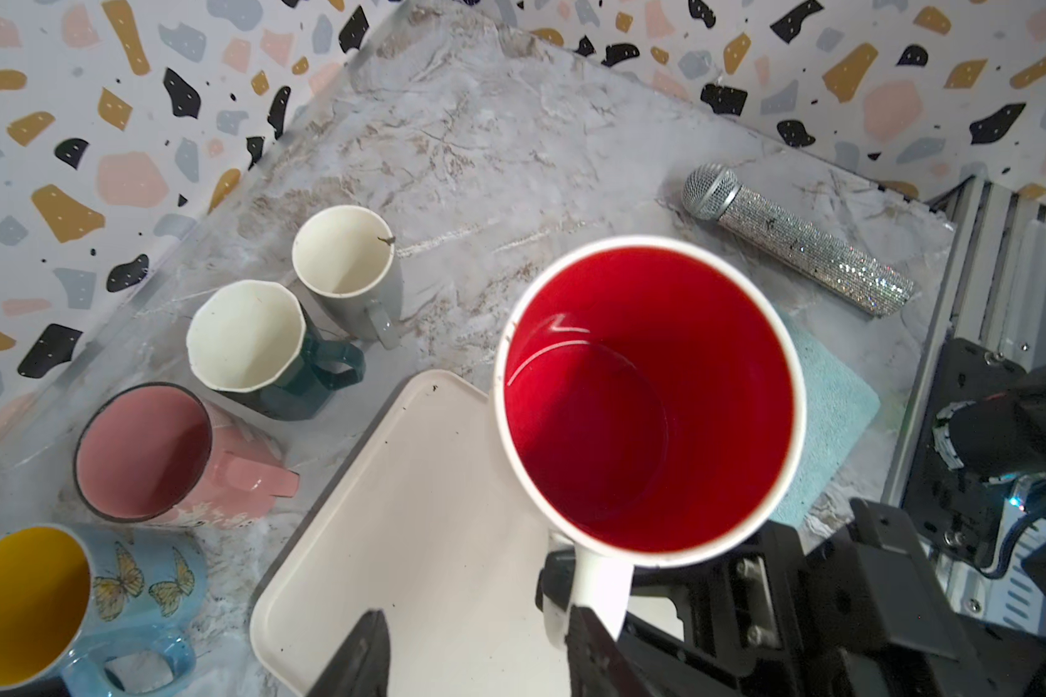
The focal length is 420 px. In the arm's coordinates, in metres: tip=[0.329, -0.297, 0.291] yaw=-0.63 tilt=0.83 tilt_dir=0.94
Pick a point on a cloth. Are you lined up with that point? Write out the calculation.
Cloth: pixel (831, 403)
Spot straight below the gripper: (478, 587)
Offset right in the picture ≈ 0.330 m
Offset up in the picture ≈ 0.144 m
Picture right, in the arm's axes = (cos(yaw), sin(yaw)) = (cos(-0.63), sin(-0.63)) = (0.808, -0.589)
Picture up, in the arm's axes = (-sin(yaw), cos(yaw)) = (0.589, 0.808)
Move = offset right * picture right + offset up * picture up = 0.330 * (0.808, -0.589) + 0.144 * (0.589, 0.808) = (0.351, -0.078) m
New position = tip + move = (0.329, -0.297) + (0.351, -0.078) = (0.680, -0.375) m
Length of the move = sqrt(0.351^2 + (-0.078)^2) = 0.360 m
Lined up (within 0.02 m)? 0.360 >= 0.02, so no
